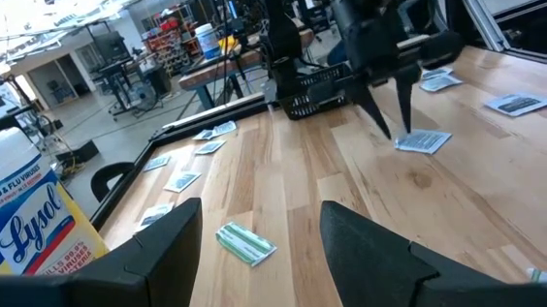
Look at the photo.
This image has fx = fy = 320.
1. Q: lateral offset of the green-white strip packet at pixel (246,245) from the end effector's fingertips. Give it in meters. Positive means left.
0.002
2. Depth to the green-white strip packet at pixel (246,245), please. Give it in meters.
0.363
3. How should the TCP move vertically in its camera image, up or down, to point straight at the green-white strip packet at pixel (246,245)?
down
